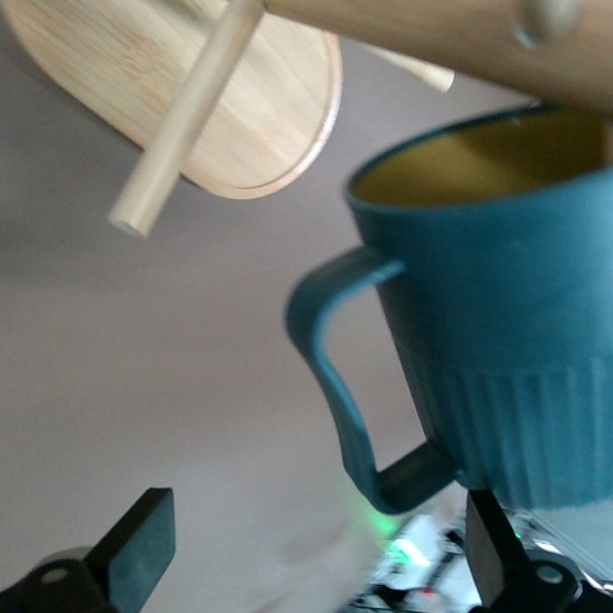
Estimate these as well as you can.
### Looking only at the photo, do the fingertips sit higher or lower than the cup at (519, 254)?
lower

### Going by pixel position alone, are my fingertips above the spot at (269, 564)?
yes

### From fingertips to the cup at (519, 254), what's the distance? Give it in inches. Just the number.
4.2

